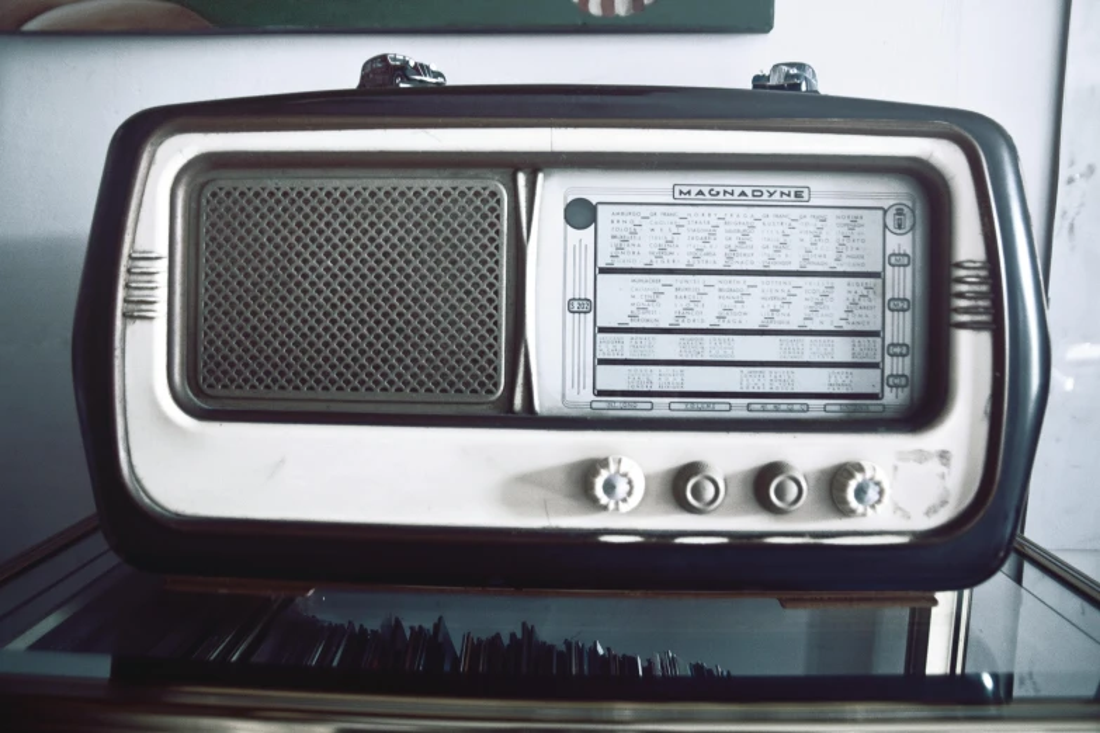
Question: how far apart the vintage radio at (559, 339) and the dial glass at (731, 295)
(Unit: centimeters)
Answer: About 9.8 centimeters.

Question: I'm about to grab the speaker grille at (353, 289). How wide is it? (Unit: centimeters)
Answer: About 17.1 centimeters.

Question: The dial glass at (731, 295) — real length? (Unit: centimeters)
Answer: About 21.4 centimeters.

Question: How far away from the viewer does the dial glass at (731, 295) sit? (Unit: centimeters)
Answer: About 49.7 centimeters.

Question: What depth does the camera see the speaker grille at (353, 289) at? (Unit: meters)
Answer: About 0.500 meters.

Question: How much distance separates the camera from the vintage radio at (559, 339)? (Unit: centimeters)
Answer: About 50.3 centimeters.

